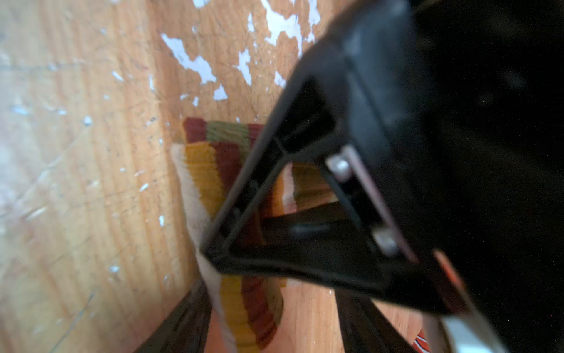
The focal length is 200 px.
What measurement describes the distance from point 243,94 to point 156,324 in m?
0.108

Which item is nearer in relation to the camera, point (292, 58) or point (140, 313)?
point (140, 313)

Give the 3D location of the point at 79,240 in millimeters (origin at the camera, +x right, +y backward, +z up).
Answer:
(-68, -69, -23)

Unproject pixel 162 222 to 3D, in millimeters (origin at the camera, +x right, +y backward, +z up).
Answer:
(-48, -84, -20)

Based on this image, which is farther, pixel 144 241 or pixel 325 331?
pixel 325 331

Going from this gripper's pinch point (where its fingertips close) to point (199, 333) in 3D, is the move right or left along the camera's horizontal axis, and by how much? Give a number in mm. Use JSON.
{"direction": "left", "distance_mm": 29}

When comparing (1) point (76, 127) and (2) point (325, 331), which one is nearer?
(1) point (76, 127)

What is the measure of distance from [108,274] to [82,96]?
6.1cm

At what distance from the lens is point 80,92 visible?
63 millimetres

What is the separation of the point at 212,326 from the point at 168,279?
4.1 centimetres

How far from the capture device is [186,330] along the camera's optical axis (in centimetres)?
6.6

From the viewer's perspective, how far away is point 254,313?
0.280 ft

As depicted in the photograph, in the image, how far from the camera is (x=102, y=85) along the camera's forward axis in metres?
0.065

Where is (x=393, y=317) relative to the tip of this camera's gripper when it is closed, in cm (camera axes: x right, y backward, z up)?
(19.4, -22.9, -17.4)

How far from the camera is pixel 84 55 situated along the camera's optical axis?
0.203ft

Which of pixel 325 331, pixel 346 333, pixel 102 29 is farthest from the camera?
pixel 325 331

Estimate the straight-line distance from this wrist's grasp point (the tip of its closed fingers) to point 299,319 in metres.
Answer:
0.091

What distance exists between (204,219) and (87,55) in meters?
0.061

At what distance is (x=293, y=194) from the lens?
0.116 meters

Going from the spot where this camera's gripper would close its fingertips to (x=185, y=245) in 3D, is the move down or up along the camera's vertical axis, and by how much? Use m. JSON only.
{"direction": "up", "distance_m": 0.018}

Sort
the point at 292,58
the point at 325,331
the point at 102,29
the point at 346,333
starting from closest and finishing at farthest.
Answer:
the point at 102,29 < the point at 346,333 < the point at 292,58 < the point at 325,331

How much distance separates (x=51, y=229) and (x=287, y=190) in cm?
9.3

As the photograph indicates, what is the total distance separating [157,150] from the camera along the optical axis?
0.258 ft

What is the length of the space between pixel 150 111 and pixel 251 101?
0.145 feet

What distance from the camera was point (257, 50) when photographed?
9.7 cm

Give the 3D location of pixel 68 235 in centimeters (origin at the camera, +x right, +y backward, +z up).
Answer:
(-7.0, -6.7, -2.0)

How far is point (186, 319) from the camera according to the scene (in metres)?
0.067
